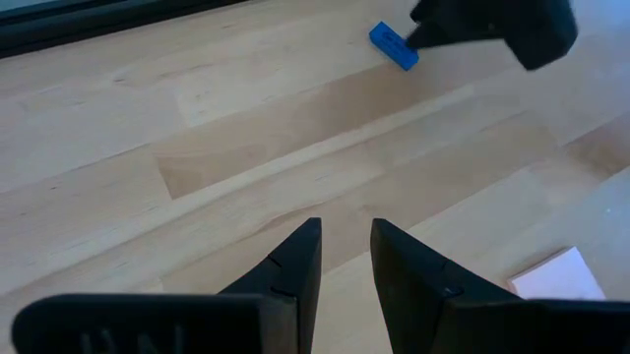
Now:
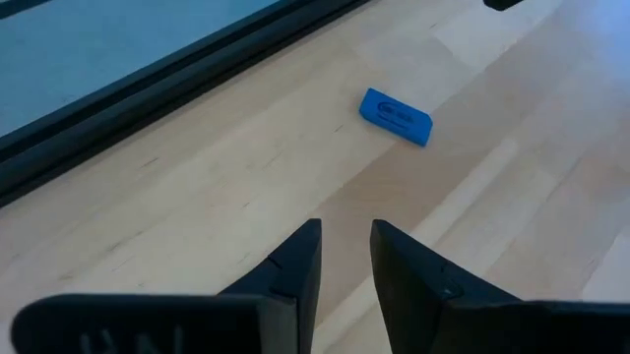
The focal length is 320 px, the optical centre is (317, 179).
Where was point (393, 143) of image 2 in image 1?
[386, 62]
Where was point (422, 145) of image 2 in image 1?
[406, 69]
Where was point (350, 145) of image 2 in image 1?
[356, 54]
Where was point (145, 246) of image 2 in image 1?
[212, 72]
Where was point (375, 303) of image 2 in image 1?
[342, 148]
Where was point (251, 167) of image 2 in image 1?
[287, 48]
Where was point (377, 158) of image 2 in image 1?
[371, 68]
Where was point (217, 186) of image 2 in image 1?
[263, 52]
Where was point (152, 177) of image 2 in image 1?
[224, 35]
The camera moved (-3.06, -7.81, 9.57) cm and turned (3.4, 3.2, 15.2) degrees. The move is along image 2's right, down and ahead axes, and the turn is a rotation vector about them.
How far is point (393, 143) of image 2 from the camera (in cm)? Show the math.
Same point in image 1: (386, 62)
Lens distortion: small
Without the rotation = (386, 62) rotated by (-3.4, -3.2, -15.2) degrees = (337, 73)
Parallax in y = 73 - 143 = -70 px
Pixels from centre = 73 - 179 = -106 px
Depth = (focal length × move down - pixels from centre × move ahead) / parallax = (320 × (-7.81) - (-106) × 9.57) / (-70) = (-2499.2 - (-1014.42)) / (-70) = -1484.78 / (-70) = 21.2 cm
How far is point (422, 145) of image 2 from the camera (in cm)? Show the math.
Same point in image 1: (406, 69)
Lens distortion: small
Without the rotation = (406, 69) rotated by (-3.4, -3.2, -15.2) degrees = (357, 74)
Parallax in y = 74 - 145 = -71 px
Pixels from centre = 74 - 179 = -105 px
Depth = (focal length × move down - pixels from centre × move ahead) / parallax = (320 × (-7.81) - (-105) × 9.57) / (-71) = (-2499.2 - (-1004.85)) / (-71) = -1494.35 / (-71) = 21.0 cm
